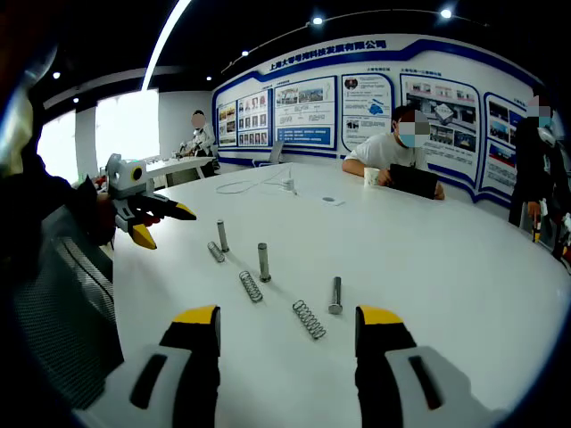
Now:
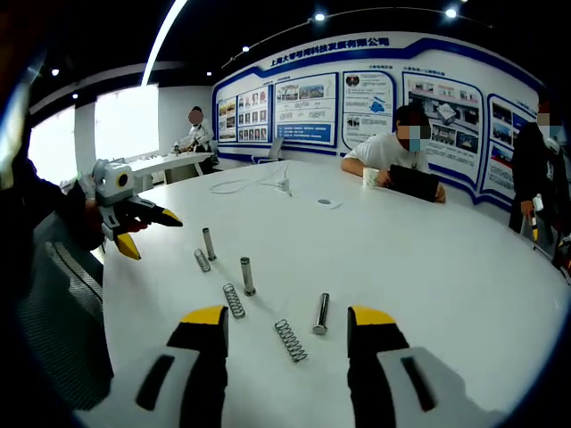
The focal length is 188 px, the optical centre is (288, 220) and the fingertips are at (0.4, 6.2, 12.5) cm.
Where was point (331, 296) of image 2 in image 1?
[343, 280]
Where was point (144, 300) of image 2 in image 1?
[159, 289]
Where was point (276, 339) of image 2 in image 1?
[293, 319]
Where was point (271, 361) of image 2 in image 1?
[289, 341]
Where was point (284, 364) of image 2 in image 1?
[303, 342]
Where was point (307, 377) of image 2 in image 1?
[326, 354]
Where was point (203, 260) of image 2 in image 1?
[217, 252]
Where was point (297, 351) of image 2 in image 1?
[316, 329]
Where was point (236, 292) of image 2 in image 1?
[253, 278]
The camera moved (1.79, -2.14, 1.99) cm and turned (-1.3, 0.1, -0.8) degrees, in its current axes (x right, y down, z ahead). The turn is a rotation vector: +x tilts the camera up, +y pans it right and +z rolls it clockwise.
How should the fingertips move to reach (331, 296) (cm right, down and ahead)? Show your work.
Same point in image 1: (343, 280)
Lens distortion: too large to triangulate
Depth ≈ 23.7 cm
Right of the camera ≈ 5.9 cm
Down from the camera ≈ 10.4 cm
Offset = (right, down, depth) - fingertips = (5.9, 10.4, 23.7) - (0.4, 6.2, 12.5) = (5.5, 4.2, 11.2) cm
Between the fingers? no
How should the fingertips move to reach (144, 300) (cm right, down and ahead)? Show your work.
Same point in image 1: (159, 289)
Lens distortion: too large to triangulate
Depth ≈ 19.9 cm
Right of the camera ≈ -21.2 cm
Down from the camera ≈ 11.8 cm
Offset = (right, down, depth) - fingertips = (-21.2, 11.8, 19.9) - (0.4, 6.2, 12.5) = (-21.6, 5.6, 7.4) cm
Between the fingers? no
